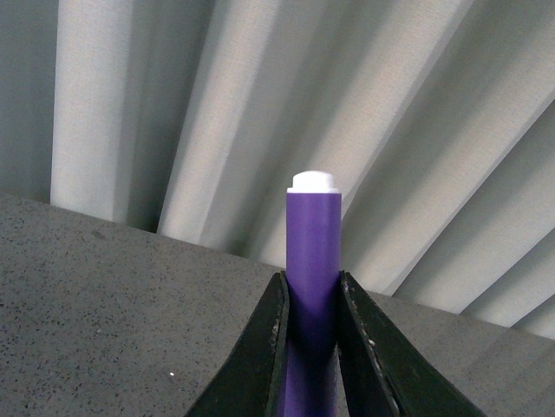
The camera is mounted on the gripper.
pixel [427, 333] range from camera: 17.9 inches
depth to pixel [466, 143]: 14.2 inches
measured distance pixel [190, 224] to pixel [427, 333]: 13.2 inches
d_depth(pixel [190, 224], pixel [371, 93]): 2.9 inches
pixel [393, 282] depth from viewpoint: 18.3 inches
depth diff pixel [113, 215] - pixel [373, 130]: 2.0 inches
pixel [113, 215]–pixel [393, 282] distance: 14.2 inches
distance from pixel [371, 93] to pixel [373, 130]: 1.3 inches
